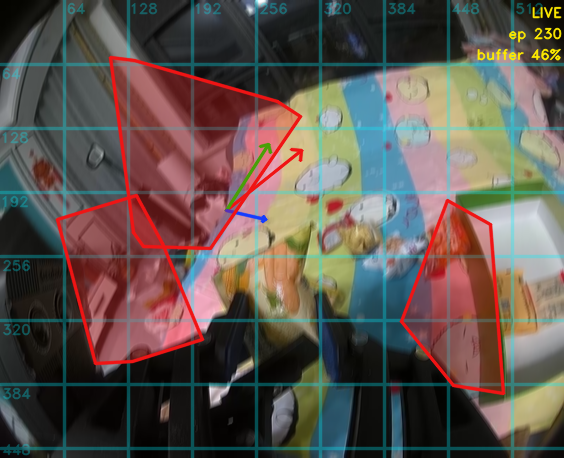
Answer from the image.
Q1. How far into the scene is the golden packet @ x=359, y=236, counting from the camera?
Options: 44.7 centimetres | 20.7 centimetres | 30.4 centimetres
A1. 30.4 centimetres

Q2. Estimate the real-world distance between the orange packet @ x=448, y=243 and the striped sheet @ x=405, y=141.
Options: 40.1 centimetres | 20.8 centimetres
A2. 40.1 centimetres

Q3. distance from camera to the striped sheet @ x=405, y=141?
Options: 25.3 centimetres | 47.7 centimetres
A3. 47.7 centimetres

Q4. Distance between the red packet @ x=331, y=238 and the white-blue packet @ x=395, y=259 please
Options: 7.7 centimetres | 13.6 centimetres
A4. 13.6 centimetres

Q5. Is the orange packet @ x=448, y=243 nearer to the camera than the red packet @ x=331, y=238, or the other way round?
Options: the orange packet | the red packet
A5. the orange packet

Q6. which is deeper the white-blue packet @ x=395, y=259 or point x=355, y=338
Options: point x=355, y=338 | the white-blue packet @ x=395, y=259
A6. the white-blue packet @ x=395, y=259

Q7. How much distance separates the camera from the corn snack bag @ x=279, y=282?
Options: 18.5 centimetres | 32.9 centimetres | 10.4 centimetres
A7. 10.4 centimetres

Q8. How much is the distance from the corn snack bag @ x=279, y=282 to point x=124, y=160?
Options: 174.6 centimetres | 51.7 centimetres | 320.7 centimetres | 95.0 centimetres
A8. 174.6 centimetres

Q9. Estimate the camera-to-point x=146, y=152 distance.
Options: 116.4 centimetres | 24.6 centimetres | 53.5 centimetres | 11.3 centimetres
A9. 116.4 centimetres

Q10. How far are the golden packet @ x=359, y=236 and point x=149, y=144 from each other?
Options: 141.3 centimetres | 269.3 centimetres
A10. 141.3 centimetres

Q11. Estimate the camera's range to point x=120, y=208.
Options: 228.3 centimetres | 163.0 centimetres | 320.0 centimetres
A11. 163.0 centimetres

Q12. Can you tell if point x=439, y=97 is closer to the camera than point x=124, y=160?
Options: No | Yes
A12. Yes

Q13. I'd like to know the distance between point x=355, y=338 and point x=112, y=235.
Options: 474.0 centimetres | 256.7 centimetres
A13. 256.7 centimetres

